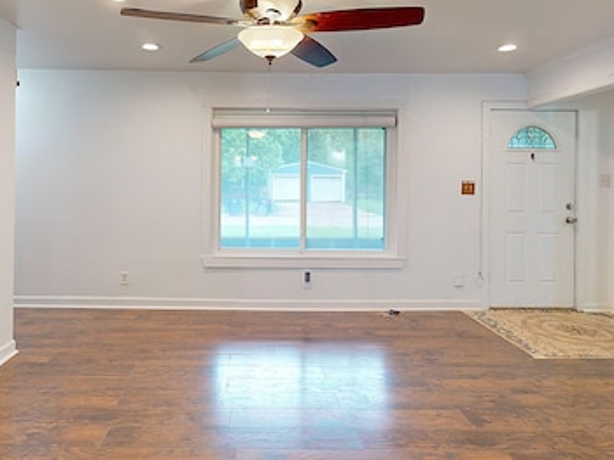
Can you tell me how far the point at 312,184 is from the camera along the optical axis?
16.2ft

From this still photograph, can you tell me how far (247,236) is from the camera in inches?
196

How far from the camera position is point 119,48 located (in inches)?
151

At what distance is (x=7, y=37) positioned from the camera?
326cm

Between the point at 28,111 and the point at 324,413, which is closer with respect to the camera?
the point at 324,413

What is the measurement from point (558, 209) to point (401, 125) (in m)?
1.82

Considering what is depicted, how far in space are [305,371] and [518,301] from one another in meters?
2.73

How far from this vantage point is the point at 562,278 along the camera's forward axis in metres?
4.86

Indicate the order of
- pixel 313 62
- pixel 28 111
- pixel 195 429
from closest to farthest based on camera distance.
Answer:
pixel 195 429
pixel 313 62
pixel 28 111

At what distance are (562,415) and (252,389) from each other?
5.71 ft

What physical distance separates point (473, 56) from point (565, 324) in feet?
8.34

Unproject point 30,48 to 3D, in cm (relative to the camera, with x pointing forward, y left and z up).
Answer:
(383, 223, 147)

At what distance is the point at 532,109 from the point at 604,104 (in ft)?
2.42

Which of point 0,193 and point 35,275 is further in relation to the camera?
point 35,275

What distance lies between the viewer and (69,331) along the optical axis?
159 inches

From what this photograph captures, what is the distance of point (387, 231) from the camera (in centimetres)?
495

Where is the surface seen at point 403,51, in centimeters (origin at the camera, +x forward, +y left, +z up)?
(387, -80, 147)

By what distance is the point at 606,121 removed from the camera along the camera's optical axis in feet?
15.5

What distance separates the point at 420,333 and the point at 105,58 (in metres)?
3.62

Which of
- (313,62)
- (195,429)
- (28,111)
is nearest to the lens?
(195,429)

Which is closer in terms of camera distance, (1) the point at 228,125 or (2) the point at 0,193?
(2) the point at 0,193

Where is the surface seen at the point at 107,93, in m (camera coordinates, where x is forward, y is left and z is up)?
(4.63, 1.94, 1.33)

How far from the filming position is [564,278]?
15.9ft
